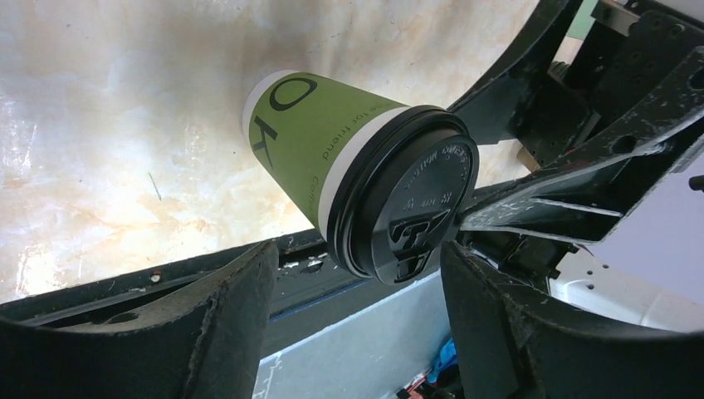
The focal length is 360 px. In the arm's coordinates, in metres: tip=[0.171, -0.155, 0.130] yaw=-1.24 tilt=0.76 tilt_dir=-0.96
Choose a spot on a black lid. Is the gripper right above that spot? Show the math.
Black lid: at (409, 180)
Going straight down, the gripper lands at: (357, 246)
Offset right in the image ≈ 0.023 m
Offset up in the image ≈ 0.025 m
Image right, in the arm's axes = (cos(yaw), sin(yaw)) = (cos(-1.24), sin(-1.24)) = (0.325, -0.946)
Image up, in the arm's axes = (-sin(yaw), cos(yaw)) = (0.946, 0.325)
Move = offset right × image right + offset up × image up = 0.023 × (0.325, -0.946) + 0.025 × (0.946, 0.325) = (0.031, -0.014) m
New position = tip + move = (0.171, -0.155) + (0.031, -0.014) = (0.202, -0.169) m
Length of the move = √(0.031² + (-0.014)²) = 0.034 m
Lined up (within 0.02 m)? 0.034 ≥ 0.02, so no
